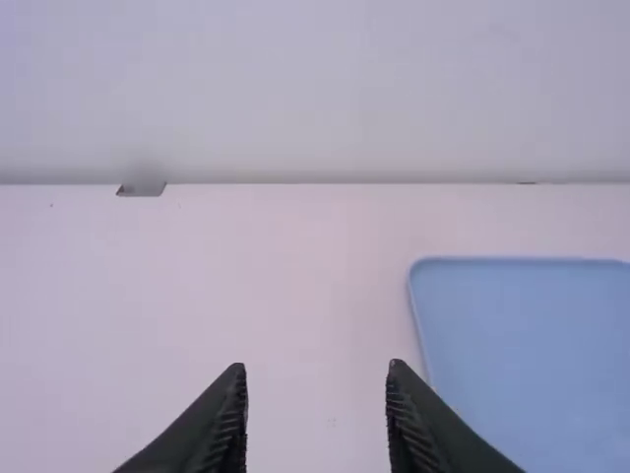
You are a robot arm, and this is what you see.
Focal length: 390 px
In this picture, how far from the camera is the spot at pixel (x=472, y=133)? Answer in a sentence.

The distance from the camera to the spot at pixel (x=472, y=133) is 54.6 centimetres.

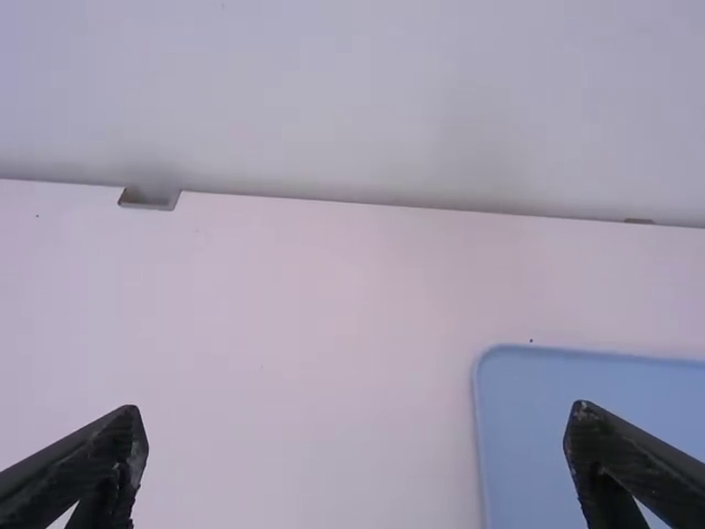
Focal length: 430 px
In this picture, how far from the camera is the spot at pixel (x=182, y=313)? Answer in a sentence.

The distance from the camera to the spot at pixel (x=182, y=313) is 40.6 centimetres.

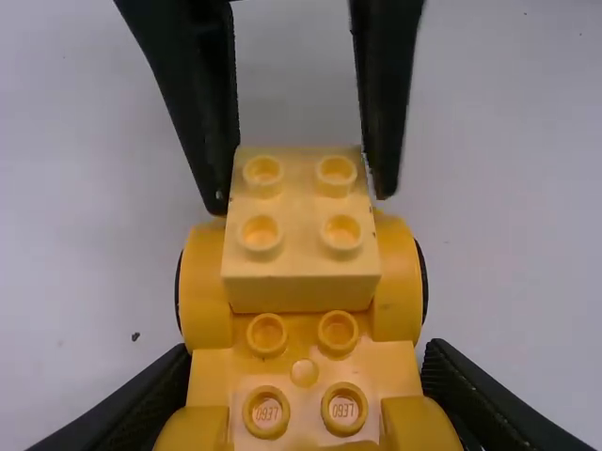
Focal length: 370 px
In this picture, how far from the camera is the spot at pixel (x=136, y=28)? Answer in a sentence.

The distance from the camera to the spot at pixel (x=136, y=28) is 7.0 centimetres.

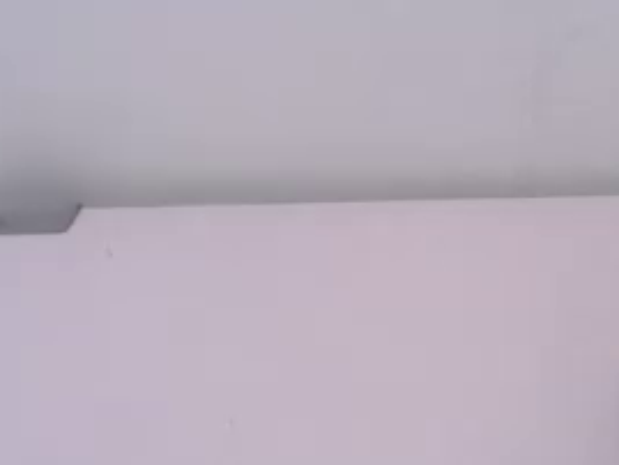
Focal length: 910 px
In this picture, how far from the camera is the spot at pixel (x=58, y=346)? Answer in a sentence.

The distance from the camera to the spot at pixel (x=58, y=346) is 47.3 centimetres.

